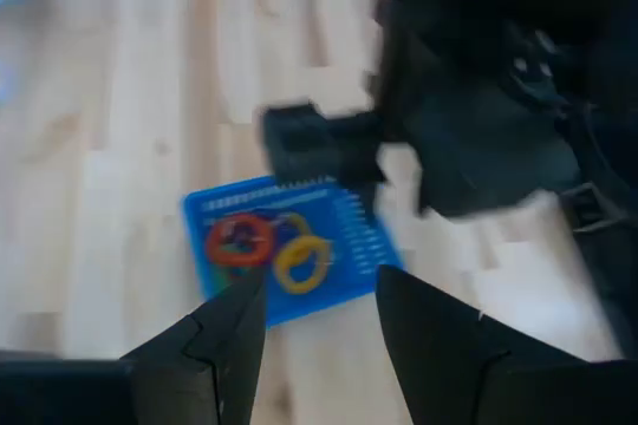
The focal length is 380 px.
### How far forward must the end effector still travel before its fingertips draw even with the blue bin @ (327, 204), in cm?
Around 25.6 centimeters.

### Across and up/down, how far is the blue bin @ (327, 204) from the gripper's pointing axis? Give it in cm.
Right 2.4 centimeters, down 6.1 centimeters.

